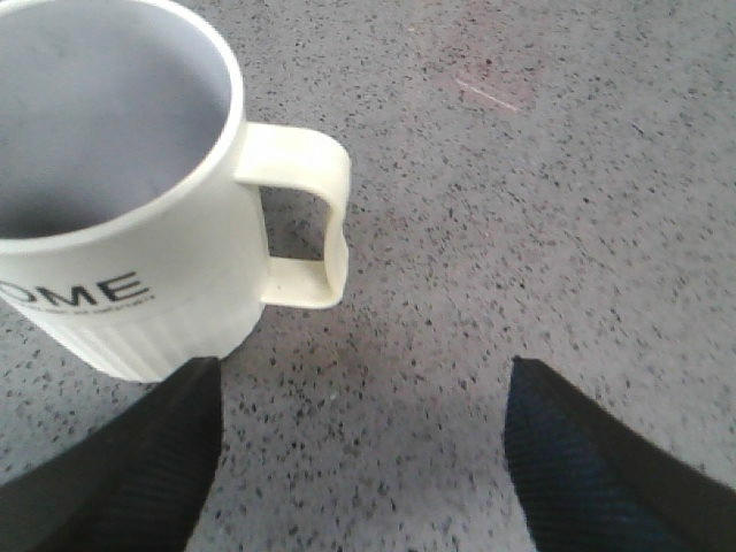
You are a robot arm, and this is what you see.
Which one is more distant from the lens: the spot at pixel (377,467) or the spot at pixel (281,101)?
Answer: the spot at pixel (281,101)
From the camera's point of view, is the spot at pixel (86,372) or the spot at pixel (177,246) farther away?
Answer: the spot at pixel (86,372)
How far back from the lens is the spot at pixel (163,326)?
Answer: 6.2 inches
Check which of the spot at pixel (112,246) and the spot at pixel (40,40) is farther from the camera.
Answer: the spot at pixel (40,40)
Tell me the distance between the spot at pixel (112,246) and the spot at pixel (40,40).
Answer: 3.1 inches
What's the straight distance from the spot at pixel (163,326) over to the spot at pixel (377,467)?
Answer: 3.3 inches
